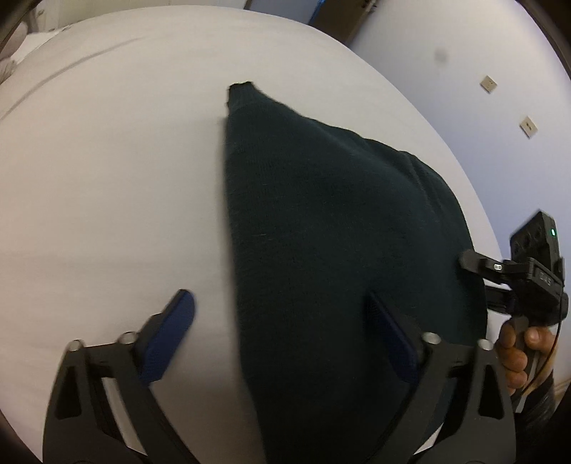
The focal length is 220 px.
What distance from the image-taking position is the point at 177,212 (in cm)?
12.3

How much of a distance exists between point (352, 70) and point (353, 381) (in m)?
0.622

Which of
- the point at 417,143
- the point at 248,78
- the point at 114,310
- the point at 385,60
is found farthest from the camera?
the point at 385,60

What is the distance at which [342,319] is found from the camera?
0.105m

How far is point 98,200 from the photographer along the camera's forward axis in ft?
0.345

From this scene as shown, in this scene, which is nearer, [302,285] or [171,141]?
[302,285]

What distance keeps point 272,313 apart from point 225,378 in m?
0.044

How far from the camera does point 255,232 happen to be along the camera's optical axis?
116 mm

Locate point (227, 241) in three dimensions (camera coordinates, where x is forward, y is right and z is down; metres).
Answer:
(0.127, -0.032, 0.006)

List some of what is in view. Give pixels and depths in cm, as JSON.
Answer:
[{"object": "dark knit", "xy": [332, 228], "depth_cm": 12.8}, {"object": "bed", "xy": [107, 161], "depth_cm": 11.9}]

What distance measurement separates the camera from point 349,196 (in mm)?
141

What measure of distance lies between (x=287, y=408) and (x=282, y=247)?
8.3cm

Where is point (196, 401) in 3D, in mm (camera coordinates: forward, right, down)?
(79, -43, 85)

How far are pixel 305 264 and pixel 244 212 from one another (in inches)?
1.73

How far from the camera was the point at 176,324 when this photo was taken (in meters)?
0.084

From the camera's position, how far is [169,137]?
147 mm

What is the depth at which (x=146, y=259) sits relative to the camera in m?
0.104

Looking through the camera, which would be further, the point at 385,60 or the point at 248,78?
the point at 385,60
